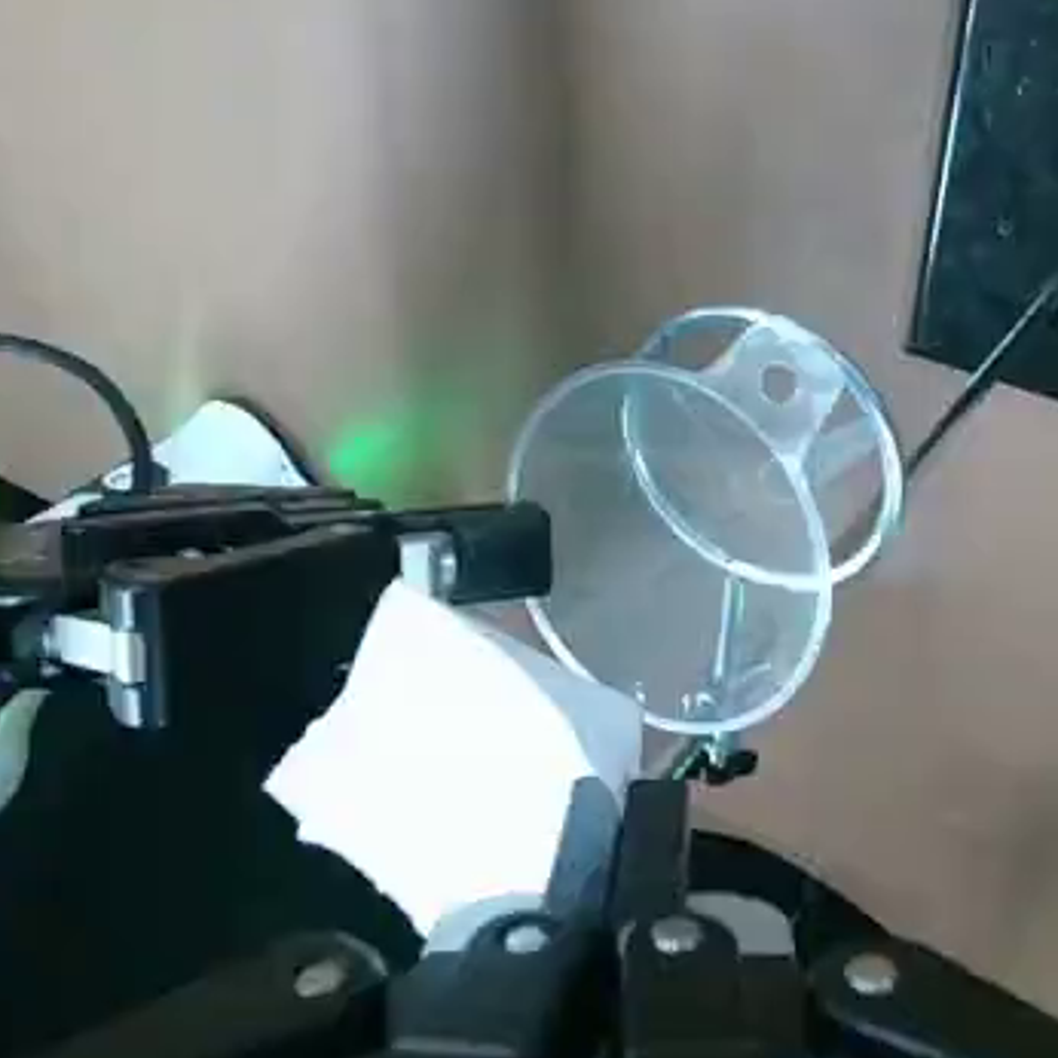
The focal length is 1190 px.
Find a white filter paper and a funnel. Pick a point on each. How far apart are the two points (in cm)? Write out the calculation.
White filter paper: pixel (441, 753), depth ≈ 17.2 cm
Funnel: pixel (707, 490), depth ≈ 33.8 cm
Gap in the image plane ≈ 4.9 cm
Depth gap = 33.8 - 17.2 = 16.6 cm
Total distance = √(gap in the image plane² + depth gap²) = √(4.9² + 16.6²) = 17.3 cm
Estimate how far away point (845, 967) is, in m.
0.10
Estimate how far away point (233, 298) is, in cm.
95.7
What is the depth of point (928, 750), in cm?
77.8
